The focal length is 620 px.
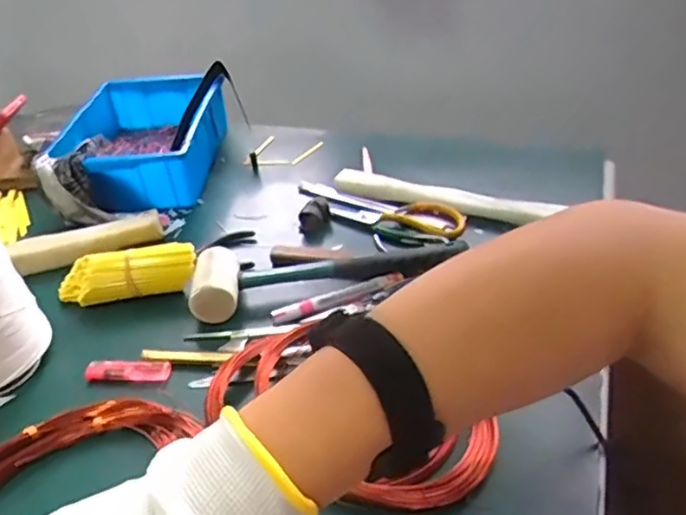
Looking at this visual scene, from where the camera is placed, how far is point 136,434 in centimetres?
50.2

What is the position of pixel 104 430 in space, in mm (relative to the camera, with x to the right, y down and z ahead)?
(-200, 145, 508)

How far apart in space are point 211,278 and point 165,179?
0.817 ft

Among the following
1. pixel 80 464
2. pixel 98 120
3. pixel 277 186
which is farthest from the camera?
pixel 98 120

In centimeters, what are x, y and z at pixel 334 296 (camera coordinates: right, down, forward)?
(-0.9, 4.0, 63.0)

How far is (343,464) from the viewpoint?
0.784 feet

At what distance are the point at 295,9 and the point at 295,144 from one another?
76.9 centimetres

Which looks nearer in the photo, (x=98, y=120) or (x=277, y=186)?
(x=277, y=186)

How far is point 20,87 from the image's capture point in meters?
2.223

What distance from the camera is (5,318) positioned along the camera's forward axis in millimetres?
545

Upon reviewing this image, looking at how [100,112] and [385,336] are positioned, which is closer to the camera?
[385,336]

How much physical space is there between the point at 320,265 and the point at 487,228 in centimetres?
22.1

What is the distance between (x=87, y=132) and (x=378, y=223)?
0.484 metres

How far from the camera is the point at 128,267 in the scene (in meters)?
0.646

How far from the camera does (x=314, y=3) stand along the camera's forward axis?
158.1 centimetres

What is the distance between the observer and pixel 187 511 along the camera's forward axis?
22.2 centimetres

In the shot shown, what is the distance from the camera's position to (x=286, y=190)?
84.6 cm

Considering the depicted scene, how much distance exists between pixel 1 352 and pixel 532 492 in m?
0.461

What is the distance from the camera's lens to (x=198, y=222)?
805mm

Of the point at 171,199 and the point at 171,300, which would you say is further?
the point at 171,199

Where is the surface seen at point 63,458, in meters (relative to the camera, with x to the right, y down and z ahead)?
(-0.223, 0.160, 0.482)

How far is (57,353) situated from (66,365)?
0.023 metres

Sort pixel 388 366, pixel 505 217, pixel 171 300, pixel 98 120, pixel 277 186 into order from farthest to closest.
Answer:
pixel 98 120, pixel 277 186, pixel 505 217, pixel 171 300, pixel 388 366
